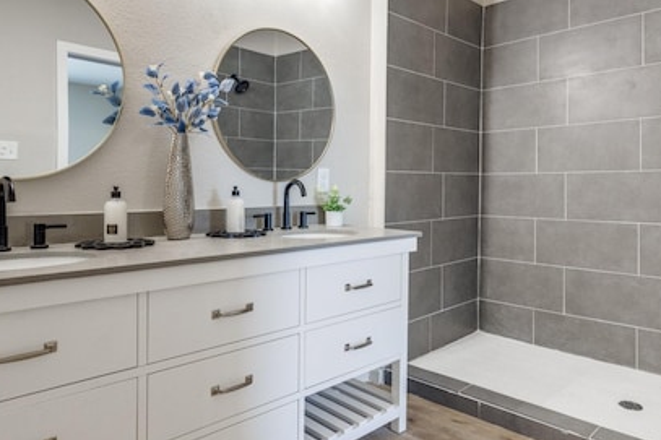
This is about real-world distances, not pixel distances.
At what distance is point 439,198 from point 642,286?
45.8 inches

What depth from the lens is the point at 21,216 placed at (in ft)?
5.18

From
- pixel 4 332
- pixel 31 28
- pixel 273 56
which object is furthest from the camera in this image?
pixel 273 56

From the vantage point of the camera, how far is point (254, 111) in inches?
86.7

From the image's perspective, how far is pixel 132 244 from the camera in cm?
163

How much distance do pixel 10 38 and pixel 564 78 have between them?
270 centimetres

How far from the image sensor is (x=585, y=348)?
9.37 feet

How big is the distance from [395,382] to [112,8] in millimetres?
1821

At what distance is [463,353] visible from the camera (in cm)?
293

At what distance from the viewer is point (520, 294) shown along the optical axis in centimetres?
312

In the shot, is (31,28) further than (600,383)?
No

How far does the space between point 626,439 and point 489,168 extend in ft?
5.71

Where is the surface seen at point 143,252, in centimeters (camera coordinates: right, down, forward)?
(-54, 9, 149)

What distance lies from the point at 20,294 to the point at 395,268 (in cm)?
132

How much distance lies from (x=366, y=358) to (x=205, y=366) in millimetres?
706

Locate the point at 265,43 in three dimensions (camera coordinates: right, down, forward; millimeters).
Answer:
(-283, -783, 2181)

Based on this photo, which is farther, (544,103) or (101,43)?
(544,103)

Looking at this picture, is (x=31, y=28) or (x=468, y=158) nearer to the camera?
(x=31, y=28)

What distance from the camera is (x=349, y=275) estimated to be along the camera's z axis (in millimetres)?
1863

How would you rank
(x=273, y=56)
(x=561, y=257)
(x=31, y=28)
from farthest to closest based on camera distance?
1. (x=561, y=257)
2. (x=273, y=56)
3. (x=31, y=28)

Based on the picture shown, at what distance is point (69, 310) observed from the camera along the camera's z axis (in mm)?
1218

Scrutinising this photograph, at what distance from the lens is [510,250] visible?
314cm

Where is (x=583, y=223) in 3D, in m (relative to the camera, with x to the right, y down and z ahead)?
(1.45, 0.01, 2.83)
